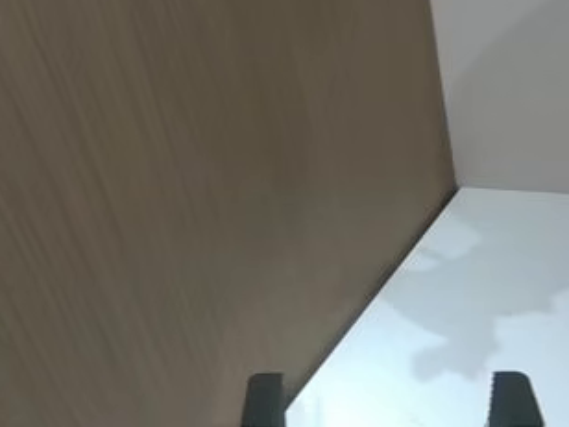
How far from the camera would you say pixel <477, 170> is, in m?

~0.775m

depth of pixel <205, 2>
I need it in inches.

~17.8in

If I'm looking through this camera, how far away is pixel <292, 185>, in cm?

~54.2cm

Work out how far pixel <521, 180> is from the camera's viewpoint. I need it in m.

~0.751m

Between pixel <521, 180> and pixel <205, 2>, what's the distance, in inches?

~17.0in

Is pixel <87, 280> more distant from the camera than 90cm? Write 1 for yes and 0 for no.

0

